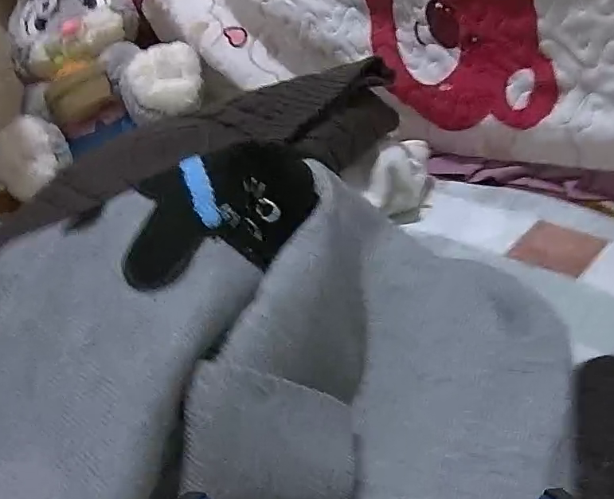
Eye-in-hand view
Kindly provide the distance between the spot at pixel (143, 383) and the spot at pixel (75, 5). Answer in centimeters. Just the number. 80.3
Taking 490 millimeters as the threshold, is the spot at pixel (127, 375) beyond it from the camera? no
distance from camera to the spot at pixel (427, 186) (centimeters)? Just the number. 59.5
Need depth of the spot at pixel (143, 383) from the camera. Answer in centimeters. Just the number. 27.3
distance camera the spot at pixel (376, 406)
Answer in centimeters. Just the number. 33.3
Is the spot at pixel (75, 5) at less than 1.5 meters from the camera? yes
